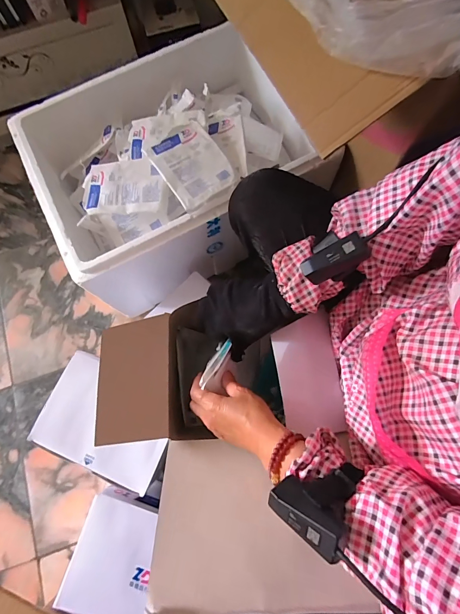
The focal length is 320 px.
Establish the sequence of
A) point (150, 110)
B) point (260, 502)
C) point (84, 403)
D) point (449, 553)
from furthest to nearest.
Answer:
point (150, 110)
point (84, 403)
point (260, 502)
point (449, 553)

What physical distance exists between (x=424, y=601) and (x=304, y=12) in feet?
2.07

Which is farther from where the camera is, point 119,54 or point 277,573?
point 119,54

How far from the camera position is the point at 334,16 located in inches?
15.77

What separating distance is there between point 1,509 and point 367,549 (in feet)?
2.79

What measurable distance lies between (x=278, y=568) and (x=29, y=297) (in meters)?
0.87

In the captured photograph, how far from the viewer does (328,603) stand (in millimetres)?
292

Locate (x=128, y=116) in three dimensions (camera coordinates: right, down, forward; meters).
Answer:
(-0.248, -0.465, 0.781)

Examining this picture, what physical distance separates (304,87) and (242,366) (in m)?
0.43

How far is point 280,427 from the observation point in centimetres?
37.6

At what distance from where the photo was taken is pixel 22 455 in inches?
30.75

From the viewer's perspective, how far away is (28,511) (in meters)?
0.75

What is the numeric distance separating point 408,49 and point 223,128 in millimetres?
365

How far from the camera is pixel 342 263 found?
0.35 metres

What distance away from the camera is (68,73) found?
861 mm

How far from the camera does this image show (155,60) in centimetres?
70.5

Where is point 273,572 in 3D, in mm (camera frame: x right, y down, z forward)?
(42, 260, 313)

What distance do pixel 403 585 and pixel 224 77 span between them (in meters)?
0.97

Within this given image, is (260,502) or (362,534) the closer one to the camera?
(362,534)

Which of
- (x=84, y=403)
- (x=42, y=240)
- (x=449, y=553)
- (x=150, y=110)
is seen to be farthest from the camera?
(x=42, y=240)

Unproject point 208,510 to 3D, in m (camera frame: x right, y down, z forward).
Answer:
(-0.024, 0.228, 0.357)

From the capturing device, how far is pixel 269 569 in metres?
0.32

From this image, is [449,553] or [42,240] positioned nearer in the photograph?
[449,553]
